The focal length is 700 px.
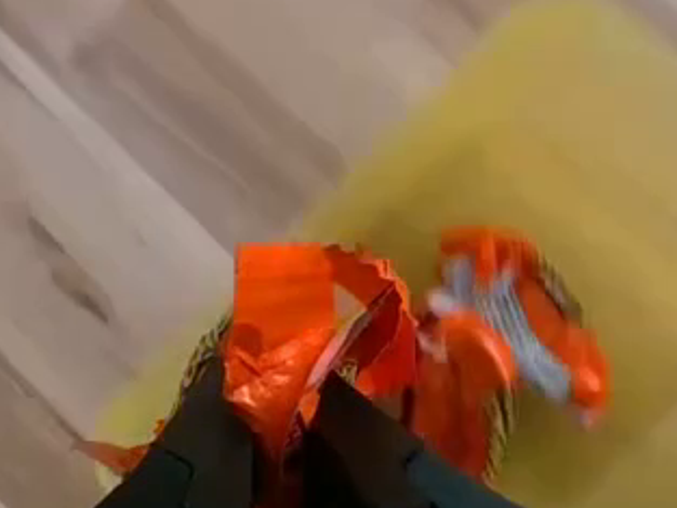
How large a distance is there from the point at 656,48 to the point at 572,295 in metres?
0.088

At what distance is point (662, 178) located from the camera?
0.254 m

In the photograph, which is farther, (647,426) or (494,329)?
(647,426)

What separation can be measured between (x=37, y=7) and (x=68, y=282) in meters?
0.116

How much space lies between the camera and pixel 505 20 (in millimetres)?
263

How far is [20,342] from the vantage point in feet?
0.856

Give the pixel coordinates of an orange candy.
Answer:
(297,321)

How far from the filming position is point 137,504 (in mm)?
60

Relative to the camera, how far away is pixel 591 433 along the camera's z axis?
24.7cm

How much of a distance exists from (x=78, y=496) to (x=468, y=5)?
232 mm

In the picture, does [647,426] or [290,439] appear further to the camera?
[647,426]

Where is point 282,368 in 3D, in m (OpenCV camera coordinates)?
(-0.007, 0.014, 0.086)

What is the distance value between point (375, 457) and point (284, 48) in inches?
8.60

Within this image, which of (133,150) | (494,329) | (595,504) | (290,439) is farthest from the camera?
(133,150)

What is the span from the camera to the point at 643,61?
258 mm

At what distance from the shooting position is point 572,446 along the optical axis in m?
0.247

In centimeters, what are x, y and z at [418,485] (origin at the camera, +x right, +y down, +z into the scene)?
(0.7, 2.2, 6.8)

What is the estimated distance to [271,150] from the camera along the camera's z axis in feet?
0.863
